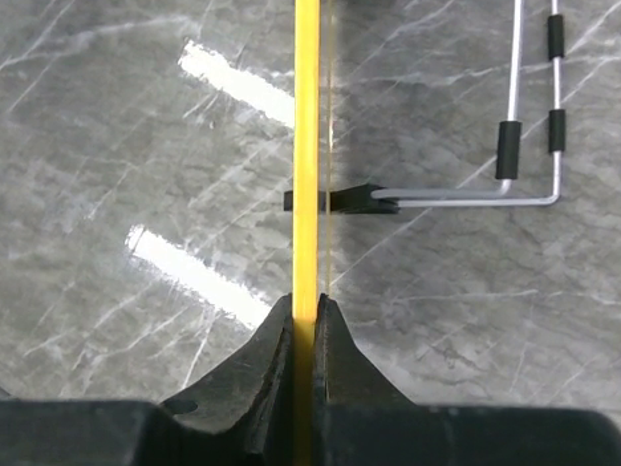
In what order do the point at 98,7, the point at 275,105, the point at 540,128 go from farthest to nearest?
the point at 98,7
the point at 275,105
the point at 540,128

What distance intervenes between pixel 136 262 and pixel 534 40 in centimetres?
31.1

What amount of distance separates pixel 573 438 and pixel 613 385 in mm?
349

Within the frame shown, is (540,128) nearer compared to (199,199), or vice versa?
(540,128)

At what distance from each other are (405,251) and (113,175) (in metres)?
0.218

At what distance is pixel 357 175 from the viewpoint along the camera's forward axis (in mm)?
353

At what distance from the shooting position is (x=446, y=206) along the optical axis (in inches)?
13.43

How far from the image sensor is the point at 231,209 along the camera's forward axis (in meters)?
0.369

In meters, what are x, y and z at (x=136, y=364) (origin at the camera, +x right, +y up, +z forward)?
(-0.127, -0.096, 0.382)

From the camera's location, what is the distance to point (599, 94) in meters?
0.325

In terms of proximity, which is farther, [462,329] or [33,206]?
[33,206]

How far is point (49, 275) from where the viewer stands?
39.6cm

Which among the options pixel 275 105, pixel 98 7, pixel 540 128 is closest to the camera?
pixel 540 128

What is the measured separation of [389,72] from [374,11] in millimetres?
43

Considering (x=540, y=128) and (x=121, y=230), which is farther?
(x=121, y=230)

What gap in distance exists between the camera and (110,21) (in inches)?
15.27

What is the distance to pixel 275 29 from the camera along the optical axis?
364 millimetres

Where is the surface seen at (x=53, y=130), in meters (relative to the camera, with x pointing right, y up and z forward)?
(-0.192, 0.076, 0.396)

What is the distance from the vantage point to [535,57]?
332mm

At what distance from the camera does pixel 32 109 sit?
399mm

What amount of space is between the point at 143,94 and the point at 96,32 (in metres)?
0.061

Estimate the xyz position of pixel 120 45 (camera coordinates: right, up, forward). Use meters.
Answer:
(-0.139, 0.136, 0.386)

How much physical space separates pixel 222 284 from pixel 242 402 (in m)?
0.299
